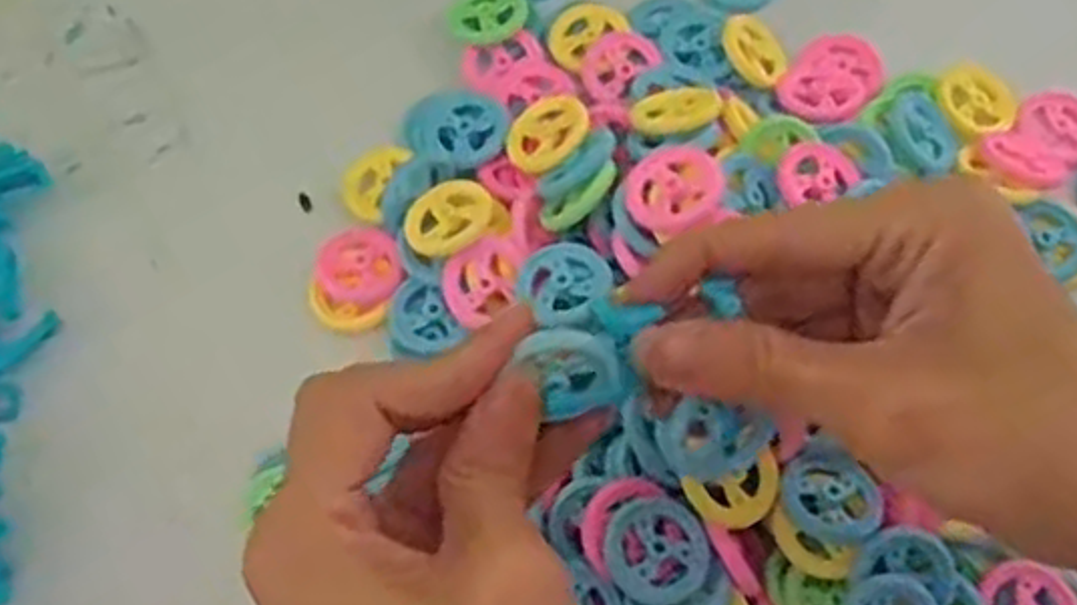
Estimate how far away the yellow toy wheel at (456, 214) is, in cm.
37.4
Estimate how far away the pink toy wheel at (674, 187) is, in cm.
35.1
